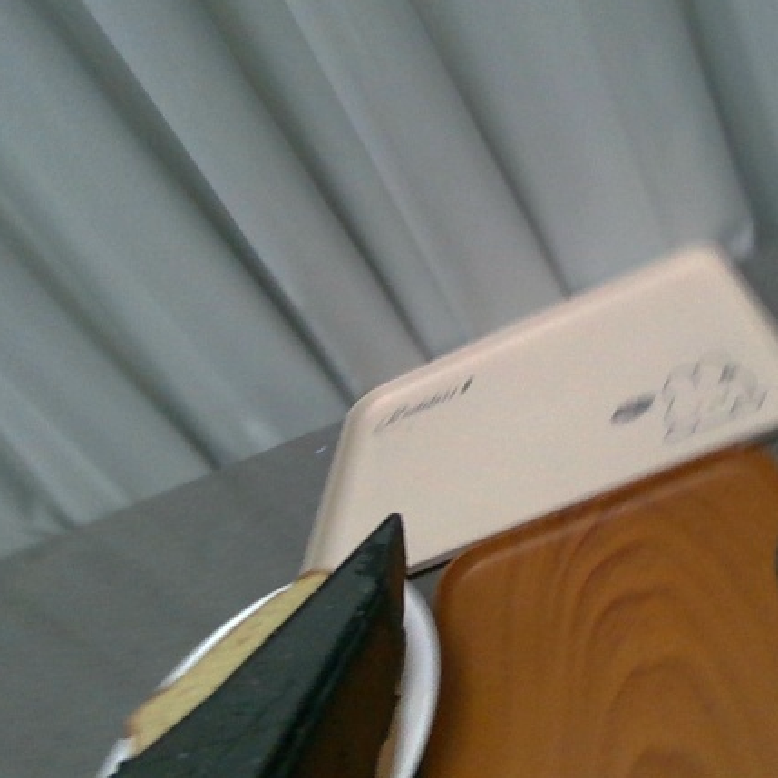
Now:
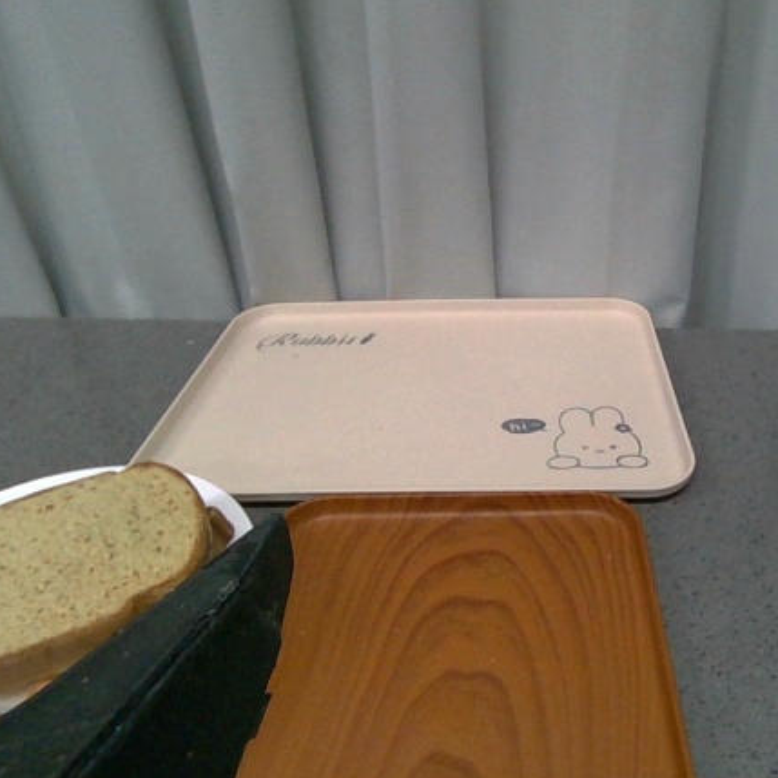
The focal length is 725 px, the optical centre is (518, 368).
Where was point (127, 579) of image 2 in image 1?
hidden
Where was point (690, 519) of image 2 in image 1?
out of view
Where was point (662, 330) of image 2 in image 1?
[739, 261]
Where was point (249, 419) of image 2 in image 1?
[389, 500]
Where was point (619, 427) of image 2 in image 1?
[724, 376]
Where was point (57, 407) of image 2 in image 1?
[234, 549]
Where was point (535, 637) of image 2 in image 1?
[706, 610]
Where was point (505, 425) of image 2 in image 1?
[614, 417]
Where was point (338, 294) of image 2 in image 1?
[426, 355]
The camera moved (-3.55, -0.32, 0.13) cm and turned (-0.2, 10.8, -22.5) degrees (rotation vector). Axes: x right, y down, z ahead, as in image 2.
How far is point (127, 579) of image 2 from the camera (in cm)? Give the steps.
Same point in image 1: hidden, so can't triangulate
Depth ~ 30.9 cm
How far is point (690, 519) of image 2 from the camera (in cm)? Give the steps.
Same point in image 1: out of view, so can't triangulate
Depth ~ 44.3 cm
